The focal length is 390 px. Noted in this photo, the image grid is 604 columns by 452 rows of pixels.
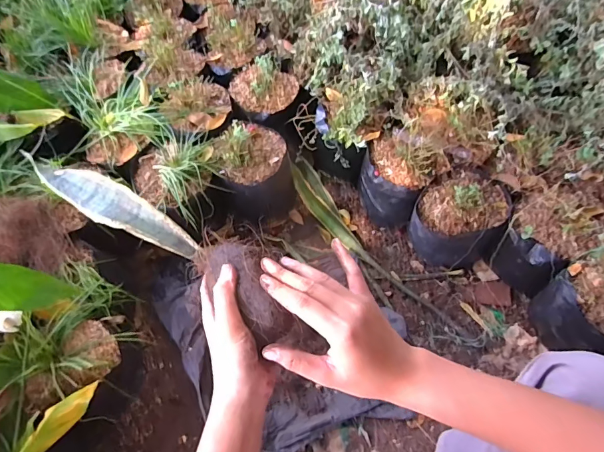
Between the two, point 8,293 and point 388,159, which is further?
point 388,159

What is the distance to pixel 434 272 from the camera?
805mm

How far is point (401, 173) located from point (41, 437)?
0.69m

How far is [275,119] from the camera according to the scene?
834 millimetres

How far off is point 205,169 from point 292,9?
45.0 centimetres

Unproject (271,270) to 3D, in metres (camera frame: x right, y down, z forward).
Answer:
(-0.027, 0.038, 0.338)

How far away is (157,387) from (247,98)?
0.61 metres

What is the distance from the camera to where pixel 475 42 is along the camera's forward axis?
0.74m

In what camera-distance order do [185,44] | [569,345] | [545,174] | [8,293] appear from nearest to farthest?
[8,293]
[569,345]
[545,174]
[185,44]

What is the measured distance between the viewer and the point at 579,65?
73.3 centimetres

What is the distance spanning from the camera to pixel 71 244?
2.285 feet

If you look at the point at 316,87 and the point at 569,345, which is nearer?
the point at 569,345

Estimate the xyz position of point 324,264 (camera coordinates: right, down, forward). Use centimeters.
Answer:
(4.7, 8.2, 82.5)

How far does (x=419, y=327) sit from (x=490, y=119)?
0.41m

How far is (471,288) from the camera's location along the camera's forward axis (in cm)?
77.3

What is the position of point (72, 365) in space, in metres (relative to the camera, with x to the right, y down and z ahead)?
(-0.345, 0.210, 0.588)

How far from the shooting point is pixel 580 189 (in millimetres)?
687

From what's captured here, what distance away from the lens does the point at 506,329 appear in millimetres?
729

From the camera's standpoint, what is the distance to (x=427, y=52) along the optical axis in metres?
0.78

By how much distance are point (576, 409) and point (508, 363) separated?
0.44 m

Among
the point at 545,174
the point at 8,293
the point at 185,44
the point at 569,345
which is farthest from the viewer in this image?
the point at 185,44

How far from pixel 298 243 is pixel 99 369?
445 millimetres

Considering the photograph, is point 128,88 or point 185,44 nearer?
point 128,88
